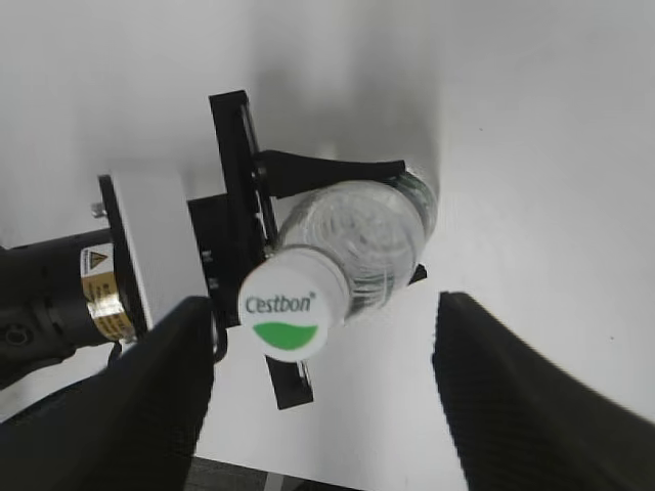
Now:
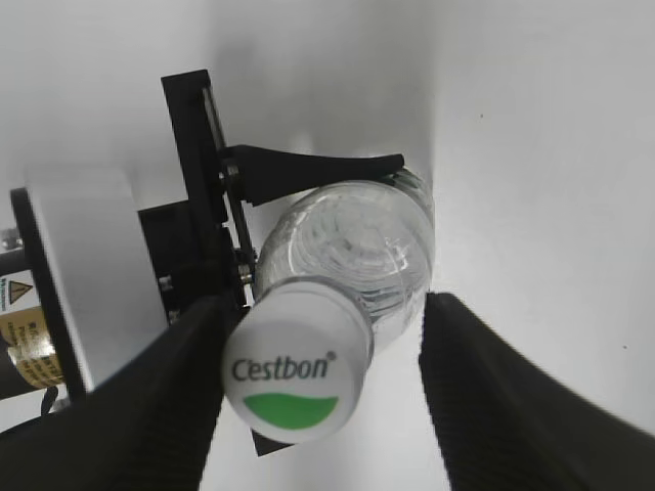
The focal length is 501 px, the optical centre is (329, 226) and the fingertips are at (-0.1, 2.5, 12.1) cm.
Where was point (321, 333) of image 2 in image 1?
[306, 279]
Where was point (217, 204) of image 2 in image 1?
[250, 197]
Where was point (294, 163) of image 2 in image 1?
[311, 165]
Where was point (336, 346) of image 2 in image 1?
[315, 288]
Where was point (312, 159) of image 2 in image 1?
[326, 162]
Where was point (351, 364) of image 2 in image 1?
[328, 303]
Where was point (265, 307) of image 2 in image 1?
[270, 262]
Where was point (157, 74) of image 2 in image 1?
[205, 90]
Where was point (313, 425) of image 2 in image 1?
[301, 345]
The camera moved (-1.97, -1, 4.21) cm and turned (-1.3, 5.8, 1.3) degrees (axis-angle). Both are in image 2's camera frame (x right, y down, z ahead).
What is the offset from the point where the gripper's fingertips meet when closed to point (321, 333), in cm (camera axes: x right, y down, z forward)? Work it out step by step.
In image 1: (306, 279)
Lens distortion: small
Without the rotation = (306, 279) rotated by (1.3, -5.8, -1.3) degrees = (256, 269)
Parallax in x = 256 - 321 = -65 px
Pixels from centre = 256 - 329 = -73 px
Depth = (focal length × move right - pixels from centre × move ahead) / parallax = (501 × (-1.97) - (-73) × 4.21) / (-65) = (-986.97 - (-307.33)) / (-65) = -679.64 / (-65) = 10.5 cm
Right of the camera = (x - centre x) × depth / focal length = (321 - 329) × 10.5 / 501 = -0.2 cm
Down from the camera = (y - centre y) × depth / focal length = (333 - 226) × 10.5 / 501 = 2.2 cm
From the fingertips = (right, down, depth) - fingertips = (-0.2, 2.2, 10.5) - (-0.1, 2.5, 12.1) = (-0.1, -0.3, -1.6) cm
Between the fingers? yes
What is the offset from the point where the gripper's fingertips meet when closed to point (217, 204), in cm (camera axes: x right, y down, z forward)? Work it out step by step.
In image 1: (250, 197)
Lens distortion: small
Without the rotation = (250, 197) rotated by (1.3, -5.8, -1.3) degrees = (196, 187)
Parallax in x = 196 - 217 = -21 px
Pixels from centre = 196 - 329 = -133 px
Depth = (focal length × move right - pixels from centre × move ahead) / parallax = (501 × (-1.97) - (-133) × 4.21) / (-21) = (-986.97 - (-559.93)) / (-21) = -427.04 / (-21) = 20.3 cm
Right of the camera = (x - centre x) × depth / focal length = (217 - 329) × 20.3 / 501 = -4.5 cm
Down from the camera = (y - centre y) × depth / focal length = (204 - 226) × 20.3 / 501 = -0.9 cm
From the fingertips = (right, down, depth) - fingertips = (-4.5, -0.9, 20.3) - (-0.1, 2.5, 12.1) = (-4.4, -3.4, 8.2) cm
Between the fingers? no
